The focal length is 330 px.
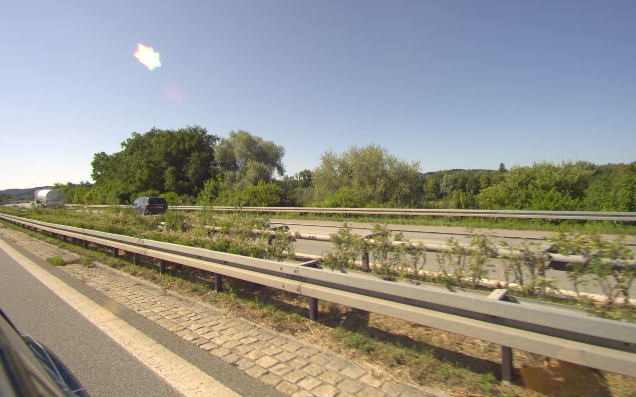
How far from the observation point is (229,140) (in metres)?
59.4

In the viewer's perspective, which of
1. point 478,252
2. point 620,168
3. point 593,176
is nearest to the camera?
point 478,252

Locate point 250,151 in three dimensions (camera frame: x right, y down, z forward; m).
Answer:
(-10.63, -7.73, 56.61)

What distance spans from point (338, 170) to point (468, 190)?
1602cm

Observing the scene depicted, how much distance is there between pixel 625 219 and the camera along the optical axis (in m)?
11.8

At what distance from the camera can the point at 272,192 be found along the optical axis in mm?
32385

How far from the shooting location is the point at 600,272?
2.77 meters

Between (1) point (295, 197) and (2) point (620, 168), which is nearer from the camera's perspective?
(2) point (620, 168)

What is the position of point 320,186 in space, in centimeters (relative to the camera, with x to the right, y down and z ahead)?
(92, -134, 4082)

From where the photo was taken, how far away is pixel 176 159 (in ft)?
185

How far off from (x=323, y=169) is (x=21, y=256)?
29428mm

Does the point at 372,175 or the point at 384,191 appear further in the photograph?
the point at 372,175

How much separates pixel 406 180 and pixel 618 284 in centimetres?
3370

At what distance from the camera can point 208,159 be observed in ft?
186

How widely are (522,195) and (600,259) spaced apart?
67.2ft

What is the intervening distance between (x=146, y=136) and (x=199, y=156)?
65.3ft

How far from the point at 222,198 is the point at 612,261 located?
118ft

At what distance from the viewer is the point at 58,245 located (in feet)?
37.5

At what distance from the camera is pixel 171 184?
53.1 m

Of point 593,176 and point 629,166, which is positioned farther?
point 593,176

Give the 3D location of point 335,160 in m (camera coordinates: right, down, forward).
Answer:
(2.47, -3.99, 36.71)

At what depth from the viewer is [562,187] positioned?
62.6ft

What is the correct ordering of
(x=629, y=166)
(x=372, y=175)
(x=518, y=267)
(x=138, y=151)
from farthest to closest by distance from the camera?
(x=138, y=151) > (x=372, y=175) > (x=629, y=166) > (x=518, y=267)
